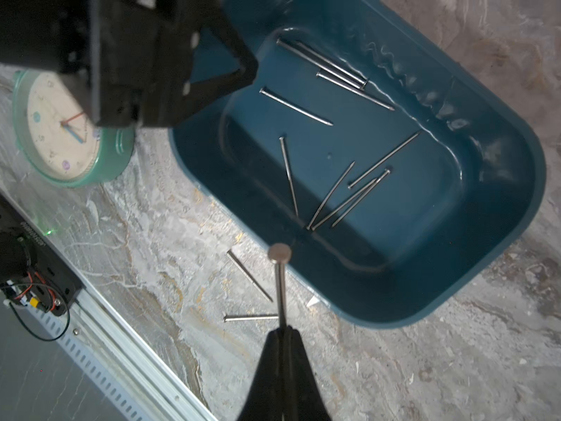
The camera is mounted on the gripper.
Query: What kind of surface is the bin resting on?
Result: A grey and brown marble-patterned surface
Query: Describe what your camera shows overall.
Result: A blue plastic bin holding several thin metal nails sits on a marbled surface, with a couple more nails lying outside it. A dark gripper finger reaches up from the bottom with a nail at its tip, and another dark gripper part enters from the top left. A round green clock is at the left, near a metal rail and some wiring.
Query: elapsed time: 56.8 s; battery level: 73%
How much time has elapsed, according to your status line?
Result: 56.8 s
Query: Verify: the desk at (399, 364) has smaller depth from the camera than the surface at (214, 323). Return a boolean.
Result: True
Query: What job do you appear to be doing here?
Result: Picking up nails, probably into a bin
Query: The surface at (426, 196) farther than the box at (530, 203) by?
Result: The offset in depth of the surface at (426, 196) relative to the box at (530, 203) is 6.6 cm.
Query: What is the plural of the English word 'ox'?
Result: Oxen
